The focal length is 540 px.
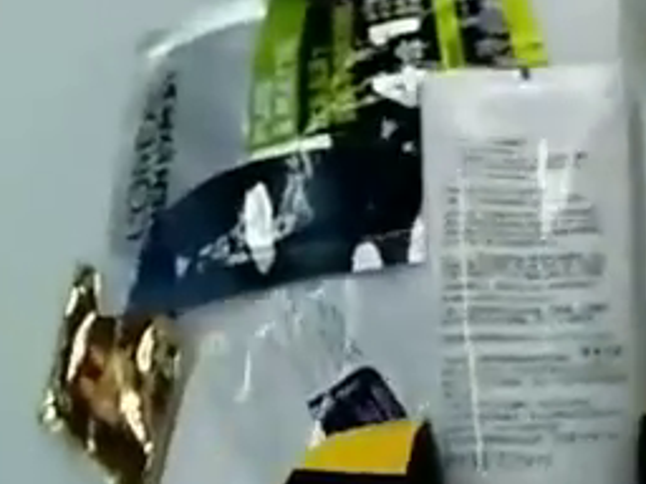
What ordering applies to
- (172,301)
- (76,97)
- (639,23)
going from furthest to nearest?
(76,97) → (172,301) → (639,23)

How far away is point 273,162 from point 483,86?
0.07 meters

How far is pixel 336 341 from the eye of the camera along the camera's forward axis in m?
0.14

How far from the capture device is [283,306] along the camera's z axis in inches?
5.95

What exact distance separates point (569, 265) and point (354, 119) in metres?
0.08

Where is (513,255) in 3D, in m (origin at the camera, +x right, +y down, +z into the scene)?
(0.039, 0.003, 0.106)

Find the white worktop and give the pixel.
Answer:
(39, 54)

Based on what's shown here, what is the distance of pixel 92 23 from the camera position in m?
0.24

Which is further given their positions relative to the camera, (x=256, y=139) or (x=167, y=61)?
(x=167, y=61)

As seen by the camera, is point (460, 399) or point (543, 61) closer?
point (460, 399)

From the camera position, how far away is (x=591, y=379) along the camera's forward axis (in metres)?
0.09

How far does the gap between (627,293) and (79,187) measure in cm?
19.6

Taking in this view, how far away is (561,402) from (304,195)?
9.2 centimetres

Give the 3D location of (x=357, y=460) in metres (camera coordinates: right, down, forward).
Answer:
(0.004, 0.041, 0.096)

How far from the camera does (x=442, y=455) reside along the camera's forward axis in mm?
103

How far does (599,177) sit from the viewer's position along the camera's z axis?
103mm

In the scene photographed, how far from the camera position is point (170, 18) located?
0.21 metres

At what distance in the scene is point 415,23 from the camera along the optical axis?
162 mm
